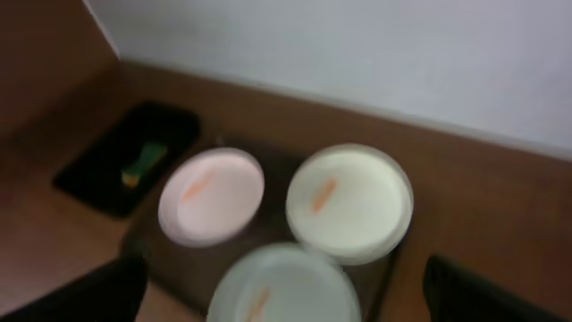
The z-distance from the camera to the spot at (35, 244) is 51.7 cm.
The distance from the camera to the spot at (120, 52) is 95.1 cm.
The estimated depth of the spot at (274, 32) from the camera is 59.1 cm.
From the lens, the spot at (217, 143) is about 61.2 cm away.
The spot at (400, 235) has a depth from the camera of 41.2 cm.
